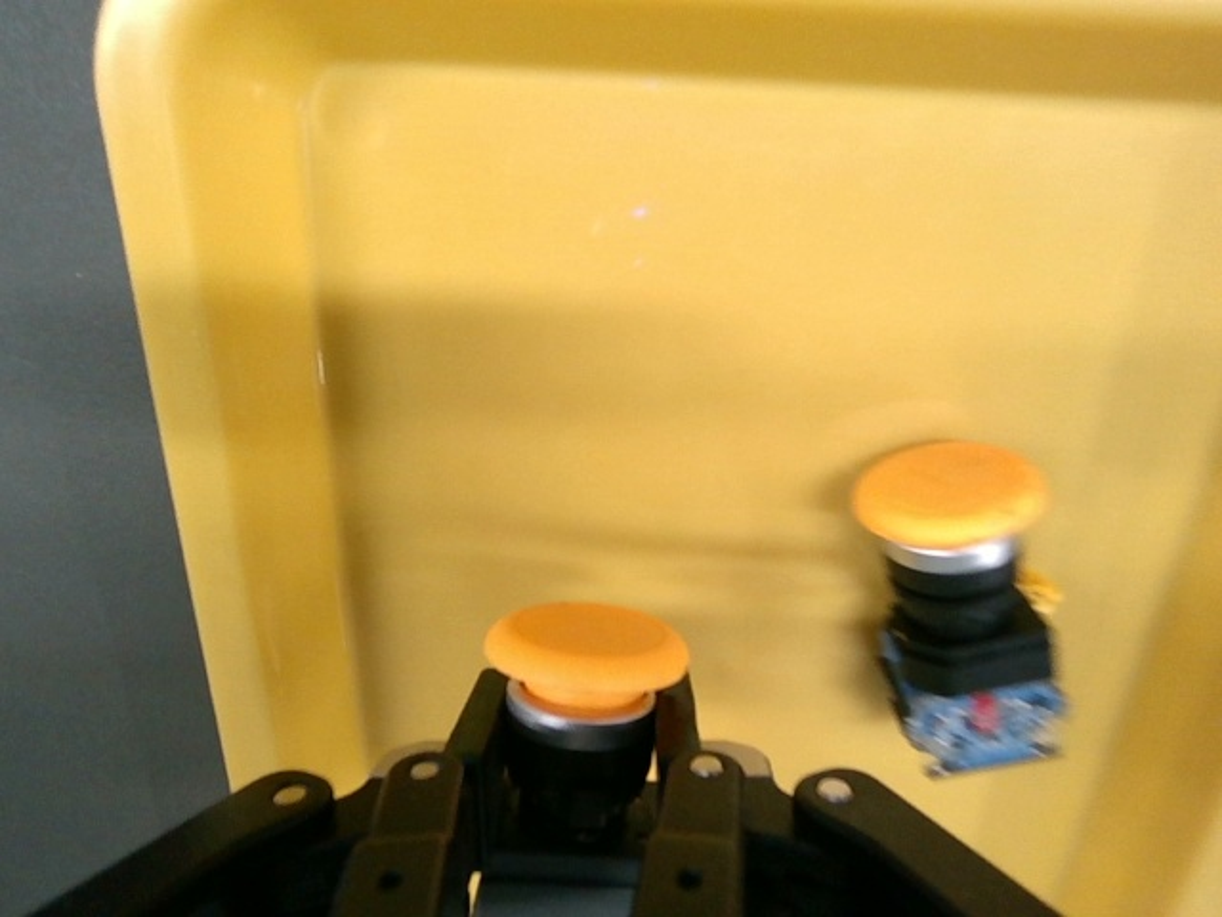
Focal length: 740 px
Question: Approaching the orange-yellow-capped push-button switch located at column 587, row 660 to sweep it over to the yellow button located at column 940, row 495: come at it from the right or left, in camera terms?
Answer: Left.

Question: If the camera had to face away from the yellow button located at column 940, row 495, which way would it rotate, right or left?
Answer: Left.

